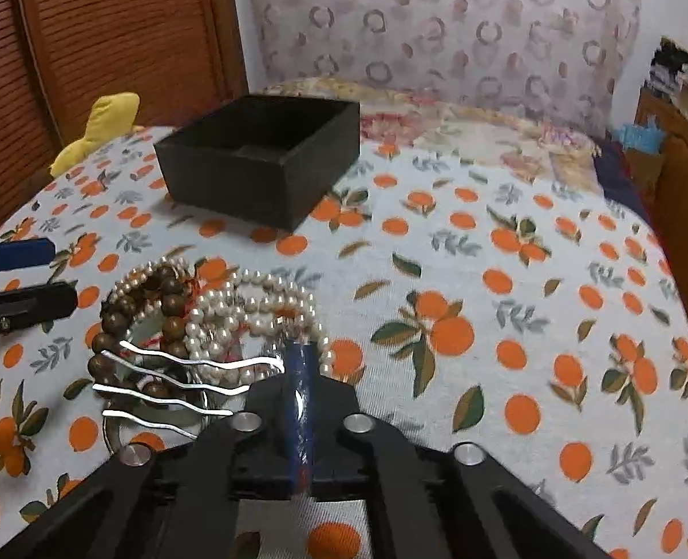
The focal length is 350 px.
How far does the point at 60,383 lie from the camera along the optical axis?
0.505ft

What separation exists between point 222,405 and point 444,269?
0.501 feet

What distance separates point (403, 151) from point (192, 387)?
0.940ft

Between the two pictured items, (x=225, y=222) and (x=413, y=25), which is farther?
(x=413, y=25)

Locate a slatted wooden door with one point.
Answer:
[16, 22]

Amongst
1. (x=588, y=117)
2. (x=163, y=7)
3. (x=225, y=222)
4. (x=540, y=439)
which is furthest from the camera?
(x=588, y=117)

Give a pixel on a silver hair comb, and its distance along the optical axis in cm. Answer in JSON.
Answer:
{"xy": [226, 365], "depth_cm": 16.0}

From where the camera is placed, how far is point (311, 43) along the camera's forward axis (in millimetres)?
1813

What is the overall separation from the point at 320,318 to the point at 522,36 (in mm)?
2040

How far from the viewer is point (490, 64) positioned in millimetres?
1579

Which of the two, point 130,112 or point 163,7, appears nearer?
point 130,112

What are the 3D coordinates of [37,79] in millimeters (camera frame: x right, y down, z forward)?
(-737, -495, 509)

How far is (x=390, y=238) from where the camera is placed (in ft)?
0.787

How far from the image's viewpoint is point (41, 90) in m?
0.534

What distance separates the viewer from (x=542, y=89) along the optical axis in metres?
1.546

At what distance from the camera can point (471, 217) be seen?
25.7cm

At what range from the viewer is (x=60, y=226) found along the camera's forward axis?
0.264 m

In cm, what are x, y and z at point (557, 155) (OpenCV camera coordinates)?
(71.2, -39.0, 95.2)

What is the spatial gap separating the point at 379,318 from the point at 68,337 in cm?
20.0
